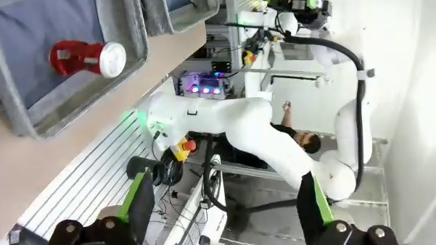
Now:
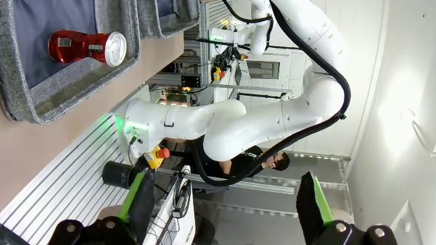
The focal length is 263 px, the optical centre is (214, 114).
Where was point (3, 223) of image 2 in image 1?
[26, 225]
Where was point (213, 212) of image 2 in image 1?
[248, 196]
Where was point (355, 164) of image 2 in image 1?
[392, 147]
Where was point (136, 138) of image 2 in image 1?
[160, 133]
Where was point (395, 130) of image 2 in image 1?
[431, 114]
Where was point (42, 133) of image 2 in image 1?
[51, 143]
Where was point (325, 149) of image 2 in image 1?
hidden
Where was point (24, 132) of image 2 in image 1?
[32, 145]
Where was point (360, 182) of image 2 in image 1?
[397, 166]
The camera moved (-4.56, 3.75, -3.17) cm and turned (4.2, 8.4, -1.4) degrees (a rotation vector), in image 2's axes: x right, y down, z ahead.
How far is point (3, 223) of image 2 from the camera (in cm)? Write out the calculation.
In image 1: (26, 225)
Lens distortion: too large to triangulate
Estimated depth ≈ 38.8 cm
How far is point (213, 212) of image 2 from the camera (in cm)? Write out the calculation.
In image 1: (248, 196)
Lens distortion: too large to triangulate
Estimated depth ≈ 324.6 cm
